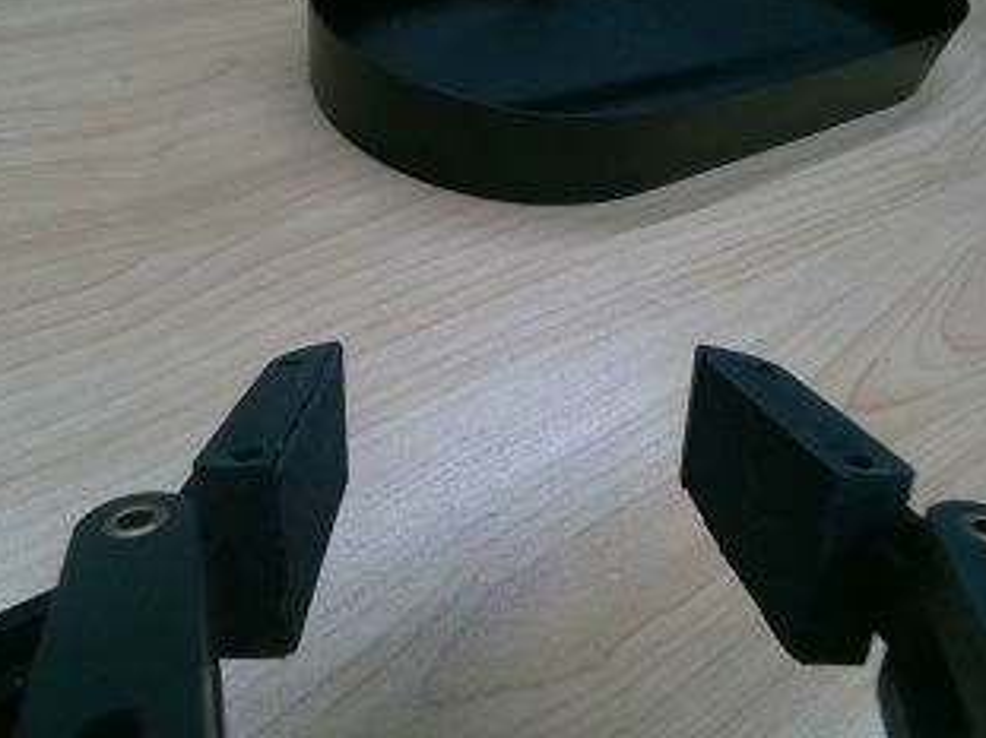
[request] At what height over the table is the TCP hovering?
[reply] 0.040 m.
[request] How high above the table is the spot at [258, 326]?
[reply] 0.000 m.
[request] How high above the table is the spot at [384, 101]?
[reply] 0.021 m.
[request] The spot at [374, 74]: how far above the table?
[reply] 0.027 m.
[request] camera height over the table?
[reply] 0.131 m.
